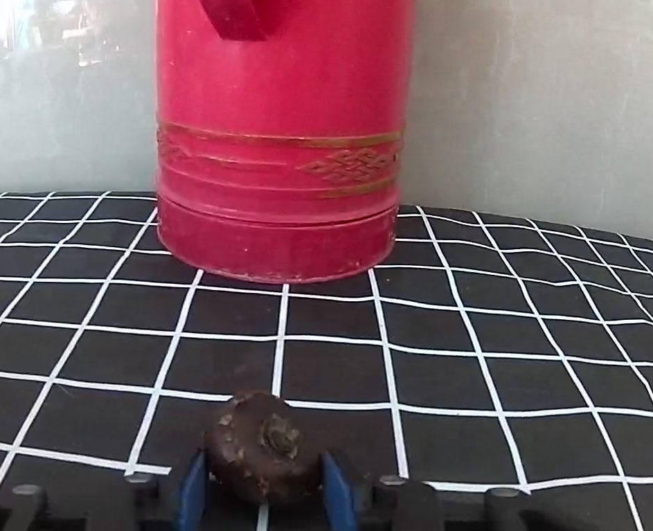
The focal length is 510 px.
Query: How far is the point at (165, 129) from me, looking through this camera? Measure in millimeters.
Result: Around 269 millimeters.
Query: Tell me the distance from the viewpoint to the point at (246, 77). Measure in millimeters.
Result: Around 228 millimeters.
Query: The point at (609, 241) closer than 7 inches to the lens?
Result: No.
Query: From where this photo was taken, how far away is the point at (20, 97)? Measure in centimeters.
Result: Around 35.7 centimeters.
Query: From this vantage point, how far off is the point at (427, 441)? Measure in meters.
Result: Around 0.182 meters.
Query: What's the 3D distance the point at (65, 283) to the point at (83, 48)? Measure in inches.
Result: Around 8.3 inches.
